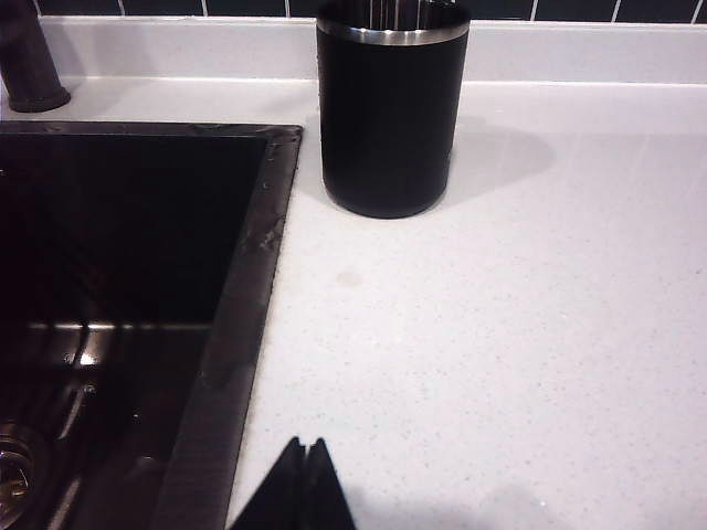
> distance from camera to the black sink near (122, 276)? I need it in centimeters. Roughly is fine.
47 cm
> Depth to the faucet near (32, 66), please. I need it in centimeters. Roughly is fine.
42 cm
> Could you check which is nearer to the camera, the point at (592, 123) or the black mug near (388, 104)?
the black mug near (388, 104)
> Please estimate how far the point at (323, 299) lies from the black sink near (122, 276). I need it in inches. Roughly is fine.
12 in
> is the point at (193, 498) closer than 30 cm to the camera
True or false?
true
